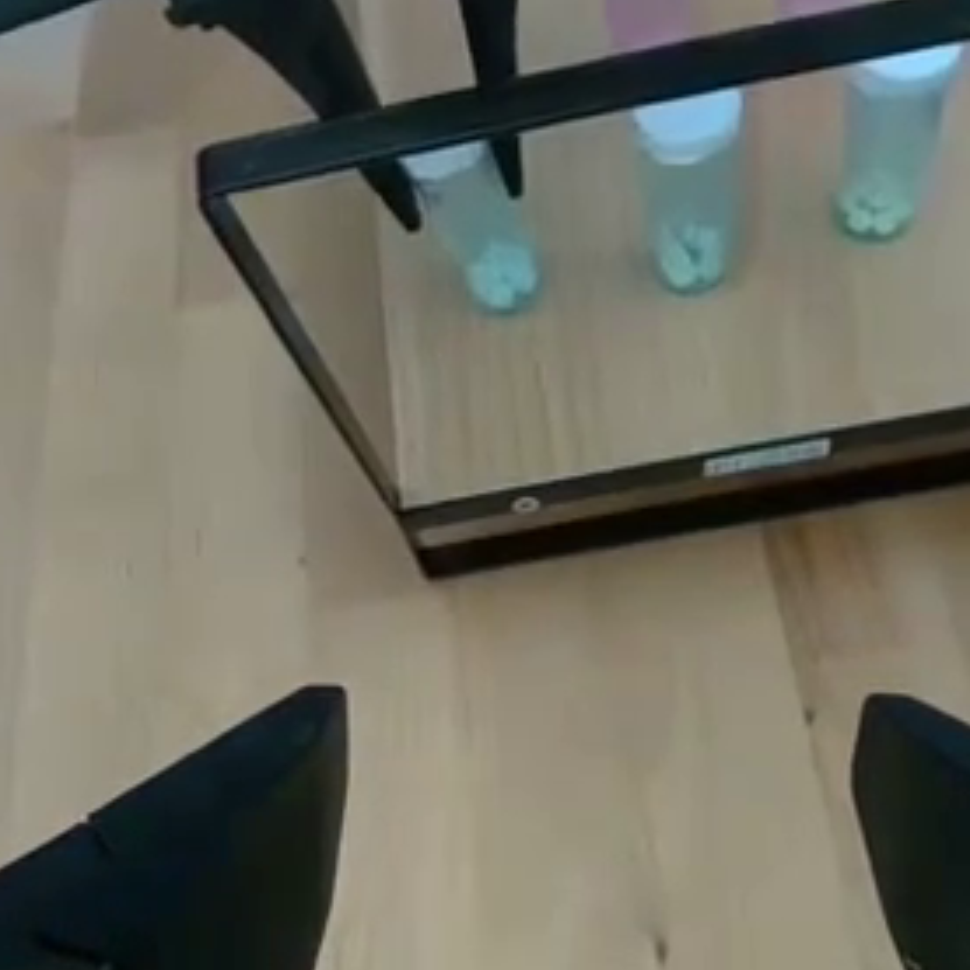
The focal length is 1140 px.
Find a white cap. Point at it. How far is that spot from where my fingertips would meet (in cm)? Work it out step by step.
Where the fingertips would meet: pixel (609, 751), depth ≈ 11.0 cm
White cap: pixel (684, 127), depth ≈ 27.7 cm
Ahead = object depth - fingertip depth = 27.7 - 11.0 = 16.7 cm
Right of the fingertips ≈ 3.4 cm
Down from the fingertips ≈ -12.3 cm
Distance = √(ahead² + right² + down²) = √(16.7² + 3.4² + (-12.3)²) = 21.0 cm
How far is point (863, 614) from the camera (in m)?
0.329
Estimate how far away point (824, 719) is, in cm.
31.8
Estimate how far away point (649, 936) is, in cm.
29.9
